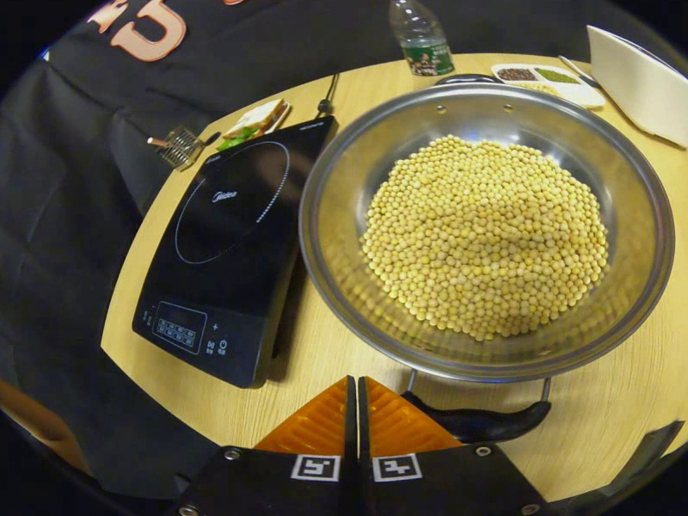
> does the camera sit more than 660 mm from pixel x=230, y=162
no
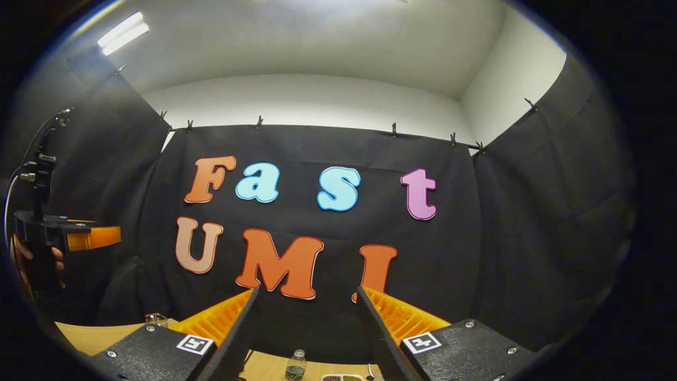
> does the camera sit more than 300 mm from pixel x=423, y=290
yes
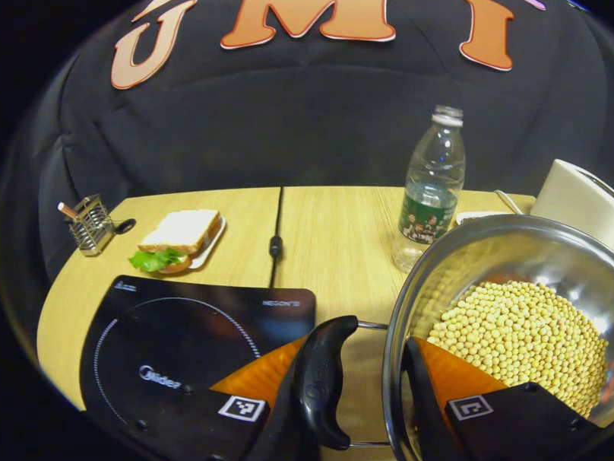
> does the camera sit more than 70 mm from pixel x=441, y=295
yes
